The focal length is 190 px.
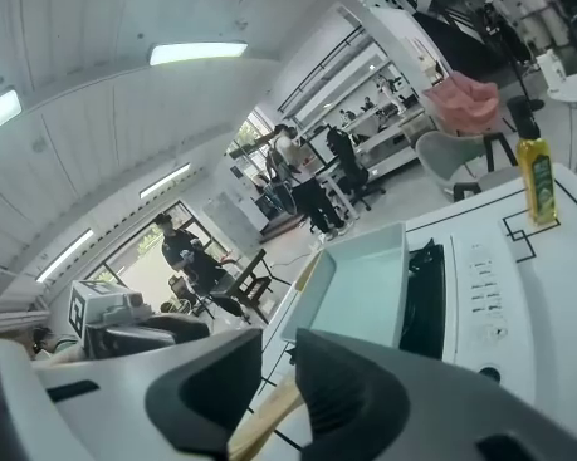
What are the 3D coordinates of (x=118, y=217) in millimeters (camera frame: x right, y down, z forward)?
(-3527, -288, 3117)

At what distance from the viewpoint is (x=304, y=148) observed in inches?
98.67

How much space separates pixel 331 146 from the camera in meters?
2.28

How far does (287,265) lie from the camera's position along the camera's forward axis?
9.375 feet

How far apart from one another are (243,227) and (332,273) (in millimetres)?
4841

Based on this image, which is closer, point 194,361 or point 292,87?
point 194,361

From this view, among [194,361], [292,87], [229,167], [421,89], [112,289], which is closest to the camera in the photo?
[194,361]

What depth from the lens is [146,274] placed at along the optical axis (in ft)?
12.39

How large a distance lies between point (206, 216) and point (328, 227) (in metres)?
3.31

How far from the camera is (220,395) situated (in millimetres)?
65

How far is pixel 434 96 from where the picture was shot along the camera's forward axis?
162.4 centimetres

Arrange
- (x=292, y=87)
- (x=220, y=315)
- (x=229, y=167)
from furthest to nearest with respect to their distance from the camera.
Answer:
(x=292, y=87), (x=229, y=167), (x=220, y=315)

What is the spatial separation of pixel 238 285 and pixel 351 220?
1.67m

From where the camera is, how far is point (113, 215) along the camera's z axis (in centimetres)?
287.6

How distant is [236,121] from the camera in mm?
3749

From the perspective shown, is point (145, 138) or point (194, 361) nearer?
point (194, 361)

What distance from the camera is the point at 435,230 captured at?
36.6 centimetres

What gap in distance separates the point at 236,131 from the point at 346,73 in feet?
16.87

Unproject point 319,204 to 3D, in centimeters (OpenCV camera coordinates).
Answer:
(39.1, -32.8, 232.9)

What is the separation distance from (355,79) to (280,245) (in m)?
6.82

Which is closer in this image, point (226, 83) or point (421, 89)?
point (421, 89)

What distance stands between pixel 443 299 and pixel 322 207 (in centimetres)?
219.8

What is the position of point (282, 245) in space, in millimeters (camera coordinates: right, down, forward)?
(-127, 306, 3829)
